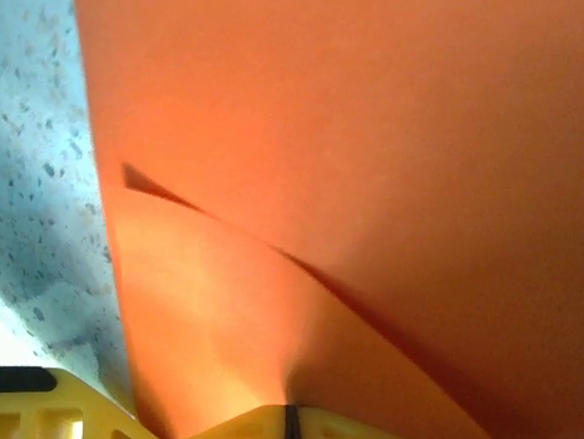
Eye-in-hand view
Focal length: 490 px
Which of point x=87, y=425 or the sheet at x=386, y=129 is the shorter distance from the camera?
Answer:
The sheet at x=386, y=129 is nearer.
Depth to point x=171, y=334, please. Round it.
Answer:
Point x=171, y=334 sits about 0.11m away.
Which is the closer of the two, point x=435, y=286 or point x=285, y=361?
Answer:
It looks like point x=435, y=286 is nearer.
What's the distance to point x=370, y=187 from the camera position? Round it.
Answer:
0.06m, roughly.
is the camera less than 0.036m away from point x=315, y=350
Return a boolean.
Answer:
false
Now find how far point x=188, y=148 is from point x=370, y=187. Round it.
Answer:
0.03m or so.
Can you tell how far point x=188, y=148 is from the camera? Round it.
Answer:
That's 0.08m.
